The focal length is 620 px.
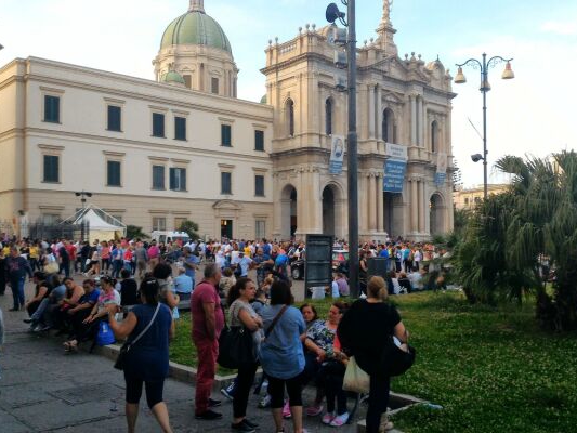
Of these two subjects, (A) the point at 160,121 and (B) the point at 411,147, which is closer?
(A) the point at 160,121

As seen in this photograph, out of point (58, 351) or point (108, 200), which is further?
point (108, 200)

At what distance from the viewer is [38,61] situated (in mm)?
38584

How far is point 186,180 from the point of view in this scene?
45.4 meters

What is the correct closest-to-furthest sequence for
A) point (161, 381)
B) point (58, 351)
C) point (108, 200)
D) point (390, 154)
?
point (161, 381) → point (58, 351) → point (108, 200) → point (390, 154)

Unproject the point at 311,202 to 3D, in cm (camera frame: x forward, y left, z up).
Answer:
(4772, -176, 104)

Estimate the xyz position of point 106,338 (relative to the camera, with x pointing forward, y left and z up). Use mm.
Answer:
(10836, 3149, -2110)

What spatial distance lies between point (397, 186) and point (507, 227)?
42247 millimetres

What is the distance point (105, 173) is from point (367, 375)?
38.1 metres

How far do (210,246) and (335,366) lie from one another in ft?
90.4

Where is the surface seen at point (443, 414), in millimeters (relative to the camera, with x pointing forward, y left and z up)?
(6581, -1657, -2114)

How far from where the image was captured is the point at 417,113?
5585cm

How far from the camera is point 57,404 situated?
25.2ft

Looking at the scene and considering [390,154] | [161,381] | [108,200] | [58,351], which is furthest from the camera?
[390,154]

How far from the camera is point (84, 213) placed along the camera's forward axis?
3527 cm

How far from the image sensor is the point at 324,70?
162 ft

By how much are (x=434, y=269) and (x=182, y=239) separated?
23.6 meters

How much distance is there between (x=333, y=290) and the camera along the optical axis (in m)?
17.9

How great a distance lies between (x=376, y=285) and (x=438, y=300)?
1068 centimetres

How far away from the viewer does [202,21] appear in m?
60.0

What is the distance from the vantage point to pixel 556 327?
11021mm

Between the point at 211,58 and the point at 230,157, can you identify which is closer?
the point at 230,157

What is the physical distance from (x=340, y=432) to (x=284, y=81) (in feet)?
150
